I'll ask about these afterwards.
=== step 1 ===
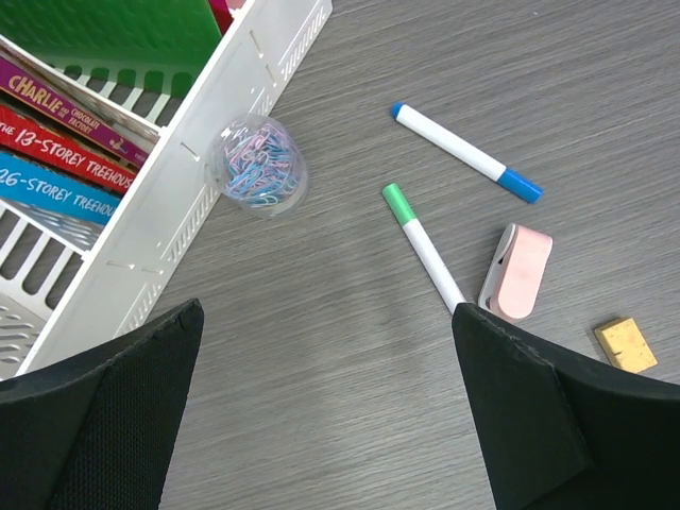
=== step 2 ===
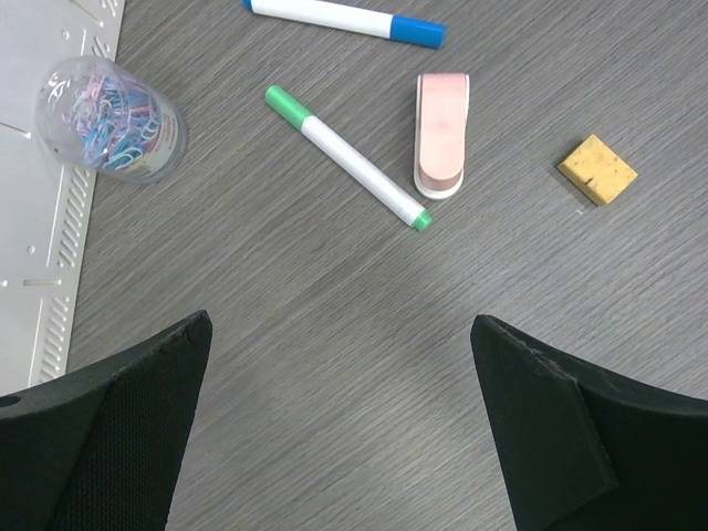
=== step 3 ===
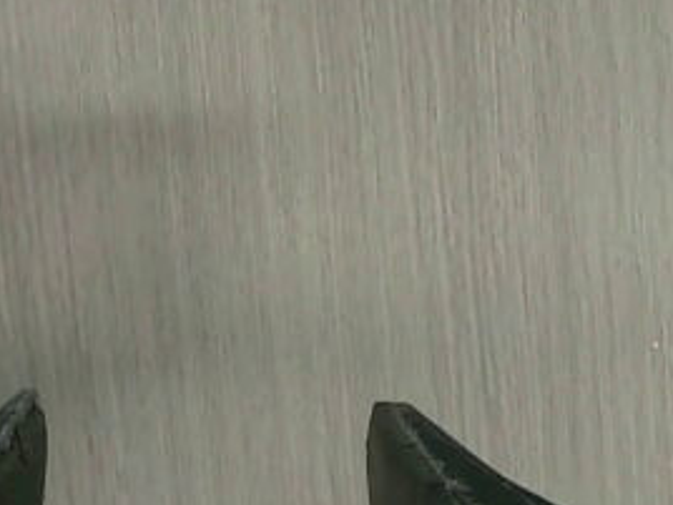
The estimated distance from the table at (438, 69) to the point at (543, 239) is 0.068 m.
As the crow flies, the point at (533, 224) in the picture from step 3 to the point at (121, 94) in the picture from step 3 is 0.145 m.
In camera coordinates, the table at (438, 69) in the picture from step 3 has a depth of 0.332 m.
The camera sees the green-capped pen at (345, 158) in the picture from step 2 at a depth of 0.250 m.
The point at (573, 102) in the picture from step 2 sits 0.240 m from the camera.
